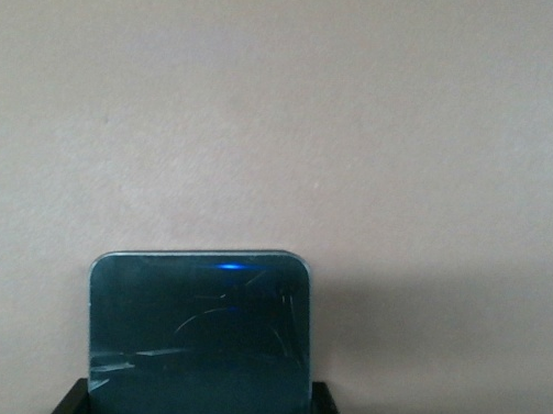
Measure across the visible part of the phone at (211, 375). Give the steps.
Physical span ≈ 7.2 cm
Edges: (89, 377), (309, 375)
Span in pixels = √((309 - 89)² + (377 - 375)²) = 220 px
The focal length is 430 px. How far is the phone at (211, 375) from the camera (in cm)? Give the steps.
Depth = focal length · physical span / span in pixels = 430 · 7.2 / 220 = 14.1 cm
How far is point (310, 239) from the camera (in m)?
0.154
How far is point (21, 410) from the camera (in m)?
0.156
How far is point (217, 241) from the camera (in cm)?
15.5
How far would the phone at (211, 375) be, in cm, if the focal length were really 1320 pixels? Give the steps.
Depth = focal length · physical span / span in pixels = 1320 · 7.2 / 220 = 43.2 cm
